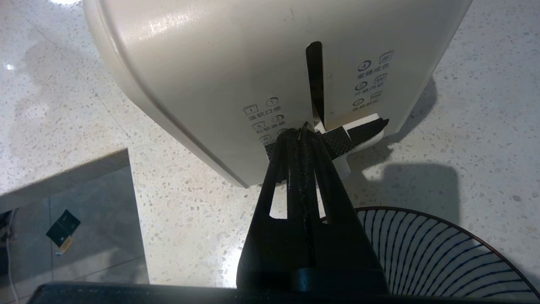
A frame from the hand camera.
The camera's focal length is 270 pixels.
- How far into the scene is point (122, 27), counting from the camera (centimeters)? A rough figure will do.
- 7 cm
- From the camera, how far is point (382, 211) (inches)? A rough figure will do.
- 7 in
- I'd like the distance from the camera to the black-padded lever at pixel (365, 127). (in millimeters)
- 121 mm
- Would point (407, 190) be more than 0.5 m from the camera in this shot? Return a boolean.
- False
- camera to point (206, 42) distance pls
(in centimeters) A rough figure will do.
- 7 cm
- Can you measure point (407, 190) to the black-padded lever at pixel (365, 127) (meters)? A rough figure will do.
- 0.12 m
